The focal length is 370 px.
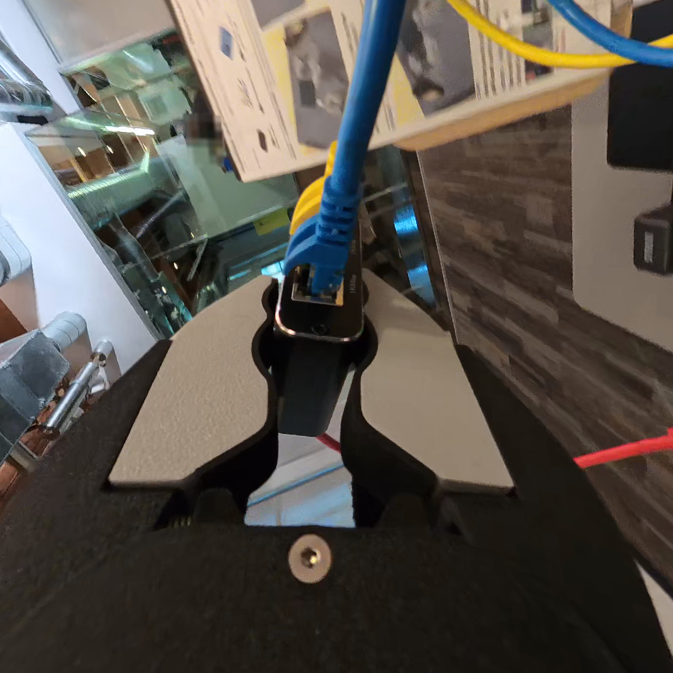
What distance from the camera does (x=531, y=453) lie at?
7.3cm

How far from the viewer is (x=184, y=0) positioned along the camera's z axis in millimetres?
374

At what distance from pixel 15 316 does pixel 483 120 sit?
3206mm

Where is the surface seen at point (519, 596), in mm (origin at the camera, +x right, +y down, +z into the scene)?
(23, 32, 51)

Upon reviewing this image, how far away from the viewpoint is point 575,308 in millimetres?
1864

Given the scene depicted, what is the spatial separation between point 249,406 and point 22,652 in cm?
4.3

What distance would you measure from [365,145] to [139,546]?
3.00 inches

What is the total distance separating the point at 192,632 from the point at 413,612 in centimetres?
2.6

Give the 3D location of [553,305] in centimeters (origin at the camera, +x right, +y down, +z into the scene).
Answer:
(115.1, -18.1, 202.3)

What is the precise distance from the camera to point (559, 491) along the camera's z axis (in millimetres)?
67

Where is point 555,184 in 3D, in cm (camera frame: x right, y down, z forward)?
(95.4, -67.7, 160.6)

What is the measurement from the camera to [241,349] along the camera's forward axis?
0.09 meters

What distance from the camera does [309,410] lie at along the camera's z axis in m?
0.11

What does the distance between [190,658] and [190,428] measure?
1.39 inches

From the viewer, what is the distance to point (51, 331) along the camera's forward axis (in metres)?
2.28

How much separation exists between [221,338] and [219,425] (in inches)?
1.08

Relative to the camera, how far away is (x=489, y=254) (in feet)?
7.84

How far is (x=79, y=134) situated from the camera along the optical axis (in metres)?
2.75
